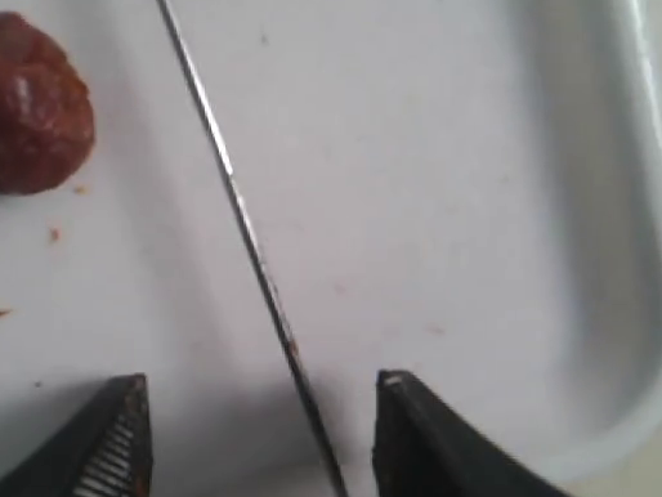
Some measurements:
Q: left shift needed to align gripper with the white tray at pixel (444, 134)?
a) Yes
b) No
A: b) No
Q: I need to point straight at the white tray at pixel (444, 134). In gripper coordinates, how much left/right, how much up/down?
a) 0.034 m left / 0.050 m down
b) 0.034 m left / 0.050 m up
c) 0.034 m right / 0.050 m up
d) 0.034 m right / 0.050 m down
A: c) 0.034 m right / 0.050 m up
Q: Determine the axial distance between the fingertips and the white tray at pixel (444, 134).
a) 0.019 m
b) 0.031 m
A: a) 0.019 m
